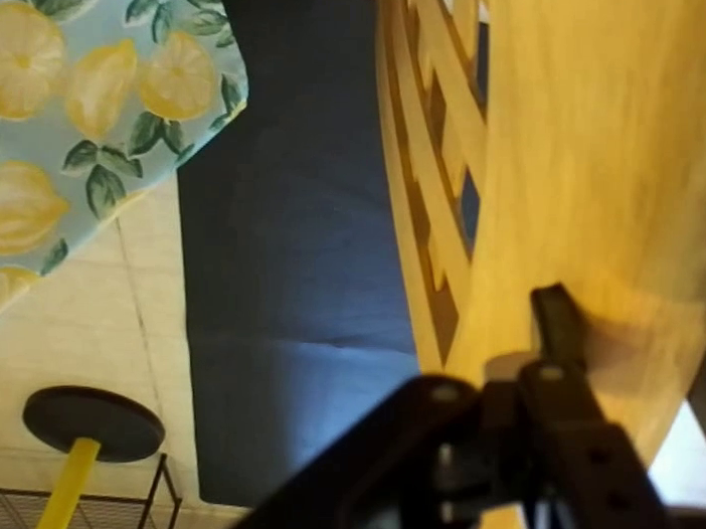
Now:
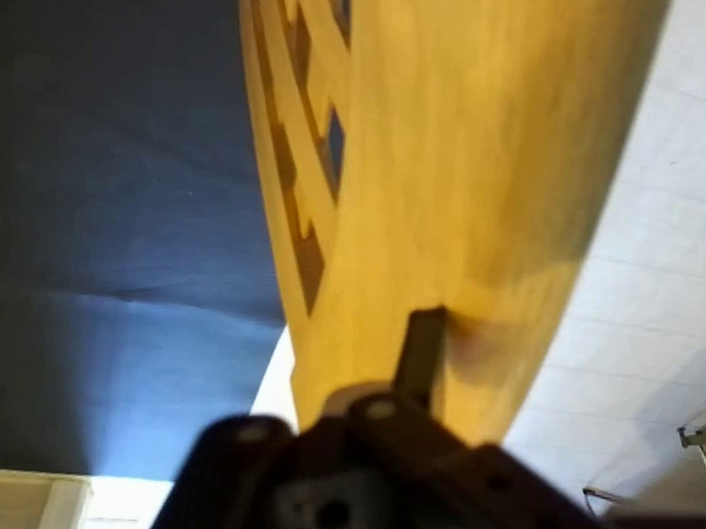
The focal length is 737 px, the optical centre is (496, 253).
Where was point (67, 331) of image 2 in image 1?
[287, 376]
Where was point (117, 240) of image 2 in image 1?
[334, 292]
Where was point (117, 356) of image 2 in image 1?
[328, 399]
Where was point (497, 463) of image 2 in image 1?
on the gripper
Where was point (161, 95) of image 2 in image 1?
[379, 156]
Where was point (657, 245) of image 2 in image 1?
out of view
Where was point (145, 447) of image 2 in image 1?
hidden
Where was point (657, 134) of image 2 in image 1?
out of view
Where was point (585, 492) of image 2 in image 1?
out of view
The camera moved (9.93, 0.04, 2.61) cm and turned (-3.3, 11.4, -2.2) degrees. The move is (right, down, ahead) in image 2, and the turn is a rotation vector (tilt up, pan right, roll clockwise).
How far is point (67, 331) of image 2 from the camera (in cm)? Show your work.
In image 1: (287, 376)
Lens distortion: small
With the camera's turn undone = (287, 376) rotated by (3.3, -11.4, 2.2) degrees = (115, 329)
Disparity in x = 115 - 67 = 48 px
Pixels from centre = 115 - 496 = -381 px
Depth = (focal length * move right - pixels from centre * move ahead) / disparity = (737 * 9.93 - (-381) * 2.61) / 48 = (7318.41 - (-994.41)) / 48 = 8312.82 / 48 = 173.2 cm
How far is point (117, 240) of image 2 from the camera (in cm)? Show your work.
In image 1: (334, 292)
Lens distortion: small
With the camera's turn undone = (334, 292) rotated by (3.3, -11.4, 2.2) degrees = (171, 241)
Disparity in x = 171 - 117 = 54 px
Pixels from centre = 171 - 496 = -325 px
Depth = (focal length * move right - pixels from centre * move ahead) / disparity = (737 * 9.93 - (-325) * 2.61) / 54 = (7318.41 - (-848.25)) / 54 = 8166.66 / 54 = 151.2 cm
